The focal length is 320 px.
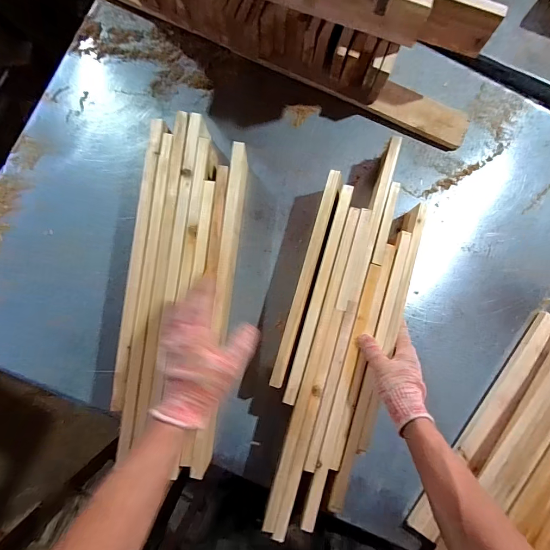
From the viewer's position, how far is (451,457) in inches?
15.12

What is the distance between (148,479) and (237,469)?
28.6 cm

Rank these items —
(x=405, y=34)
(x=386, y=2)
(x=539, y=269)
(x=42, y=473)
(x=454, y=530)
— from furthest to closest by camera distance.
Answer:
(x=42, y=473), (x=539, y=269), (x=405, y=34), (x=386, y=2), (x=454, y=530)

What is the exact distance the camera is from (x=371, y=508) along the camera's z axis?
1.902 feet

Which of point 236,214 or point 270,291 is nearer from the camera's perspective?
point 236,214

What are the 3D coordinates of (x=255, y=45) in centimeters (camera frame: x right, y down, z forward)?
(-3.0, -41.0, 59.6)

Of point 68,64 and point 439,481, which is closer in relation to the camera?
point 439,481

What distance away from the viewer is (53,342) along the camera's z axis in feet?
2.049

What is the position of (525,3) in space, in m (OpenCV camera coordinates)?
(0.514, -0.554, 0.635)

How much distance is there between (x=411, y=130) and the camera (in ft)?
2.076

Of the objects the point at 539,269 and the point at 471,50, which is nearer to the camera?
the point at 471,50

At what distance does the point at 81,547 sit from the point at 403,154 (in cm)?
73.3

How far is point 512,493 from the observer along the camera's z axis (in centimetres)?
52.5

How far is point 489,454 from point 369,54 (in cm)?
73.8

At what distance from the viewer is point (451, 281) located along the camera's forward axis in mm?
613

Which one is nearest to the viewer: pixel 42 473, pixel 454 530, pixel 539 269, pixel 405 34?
pixel 454 530

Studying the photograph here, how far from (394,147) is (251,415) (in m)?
0.547

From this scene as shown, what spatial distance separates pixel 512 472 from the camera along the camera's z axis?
1.743 ft

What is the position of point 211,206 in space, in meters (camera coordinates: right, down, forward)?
(-0.102, -0.113, 0.554)

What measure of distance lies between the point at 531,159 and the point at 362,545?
33.49 inches

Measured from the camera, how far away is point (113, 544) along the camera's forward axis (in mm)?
312

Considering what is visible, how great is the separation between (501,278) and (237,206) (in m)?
0.532

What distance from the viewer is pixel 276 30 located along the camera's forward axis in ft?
1.936
